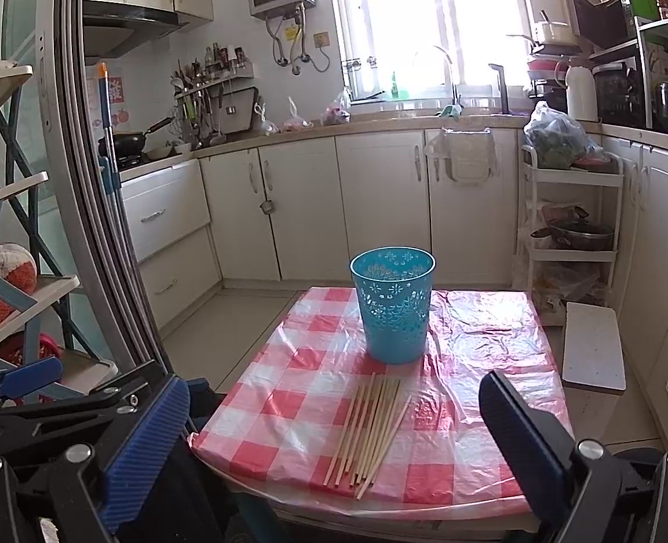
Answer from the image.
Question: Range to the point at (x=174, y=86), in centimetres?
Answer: Around 190.0 centimetres.

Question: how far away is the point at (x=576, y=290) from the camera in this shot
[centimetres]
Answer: 113.6 centimetres or so.

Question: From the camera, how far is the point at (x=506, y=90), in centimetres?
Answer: Roughly 146.1 centimetres.

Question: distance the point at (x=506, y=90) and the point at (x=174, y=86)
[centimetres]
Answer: Straight line: 194.4 centimetres.

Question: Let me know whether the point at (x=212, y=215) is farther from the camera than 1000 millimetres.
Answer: yes

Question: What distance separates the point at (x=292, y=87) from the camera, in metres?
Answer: 1.875 metres or so.

